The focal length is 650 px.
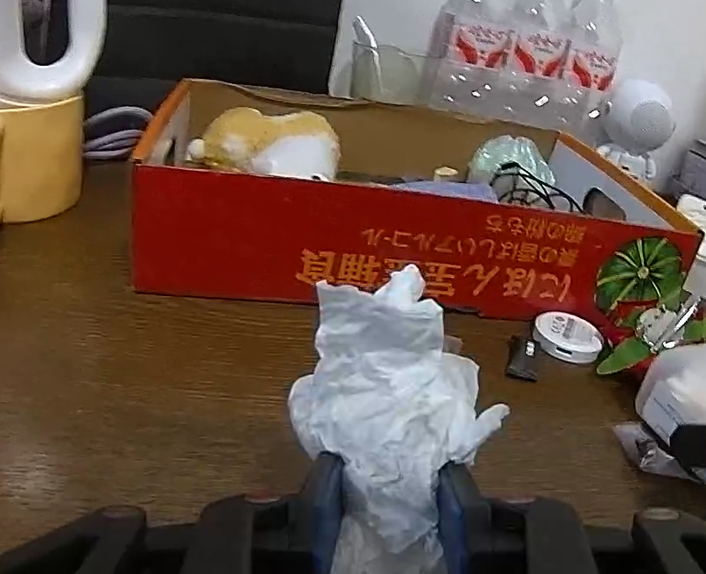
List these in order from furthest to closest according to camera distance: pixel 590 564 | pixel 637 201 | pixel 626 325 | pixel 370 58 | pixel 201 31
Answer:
pixel 370 58, pixel 201 31, pixel 637 201, pixel 626 325, pixel 590 564

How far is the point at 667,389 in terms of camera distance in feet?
0.889

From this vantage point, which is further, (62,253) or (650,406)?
(62,253)

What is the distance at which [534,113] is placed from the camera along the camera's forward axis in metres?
0.633

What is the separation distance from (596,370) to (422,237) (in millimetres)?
118

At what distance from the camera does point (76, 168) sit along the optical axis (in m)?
0.408

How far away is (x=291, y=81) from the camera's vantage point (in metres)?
0.531

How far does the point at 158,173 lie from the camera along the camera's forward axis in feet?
0.980

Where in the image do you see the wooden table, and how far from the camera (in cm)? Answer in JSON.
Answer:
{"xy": [2, 423], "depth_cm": 23.0}

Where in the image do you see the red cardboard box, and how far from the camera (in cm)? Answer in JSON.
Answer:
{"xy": [396, 246], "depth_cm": 33.4}

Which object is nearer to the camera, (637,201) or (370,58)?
(637,201)

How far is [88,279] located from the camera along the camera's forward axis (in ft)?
1.105

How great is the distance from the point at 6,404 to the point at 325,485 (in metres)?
0.184

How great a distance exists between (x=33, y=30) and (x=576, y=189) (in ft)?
1.592

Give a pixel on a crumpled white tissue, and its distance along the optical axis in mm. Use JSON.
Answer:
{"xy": [387, 414], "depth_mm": 144}

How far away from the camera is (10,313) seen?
296mm

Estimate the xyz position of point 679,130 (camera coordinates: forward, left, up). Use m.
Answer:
(0.708, -0.391, 0.193)

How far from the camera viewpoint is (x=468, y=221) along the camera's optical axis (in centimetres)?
33.1

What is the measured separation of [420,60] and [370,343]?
54.1cm

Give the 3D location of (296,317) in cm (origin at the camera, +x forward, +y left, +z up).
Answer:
(33.5, 2.9, -1.6)
